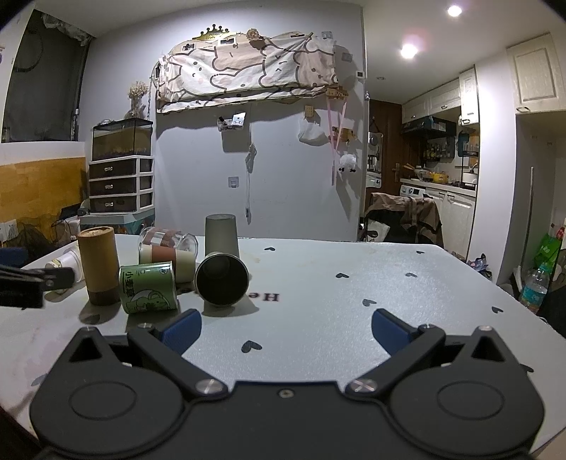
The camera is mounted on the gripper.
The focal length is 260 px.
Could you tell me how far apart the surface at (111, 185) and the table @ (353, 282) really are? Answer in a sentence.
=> From the surface at (111, 185) to the table @ (353, 282) it is 125.4 cm.
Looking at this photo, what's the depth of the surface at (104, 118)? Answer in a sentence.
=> The camera is separated from the surface at (104, 118) by 118.3 cm.
